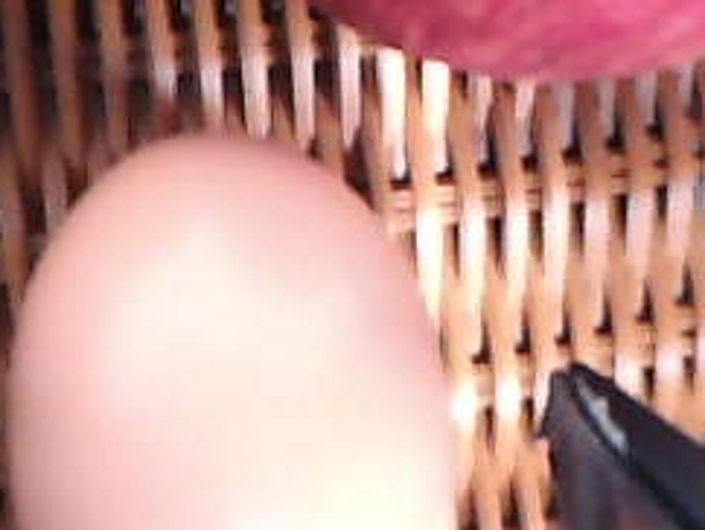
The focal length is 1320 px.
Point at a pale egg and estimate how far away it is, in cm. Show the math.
Location: (231, 426)
Endpoints: (10, 445), (455, 445)
Size in pixels = 455 - 10 = 445 px
Physical size ~ 4.2 cm
Depth = focal length * physical size / size in pixels = 1320 * 4.2 / 445 = 12.5 cm
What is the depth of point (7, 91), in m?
0.148
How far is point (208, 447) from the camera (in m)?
0.114
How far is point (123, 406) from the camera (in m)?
0.115
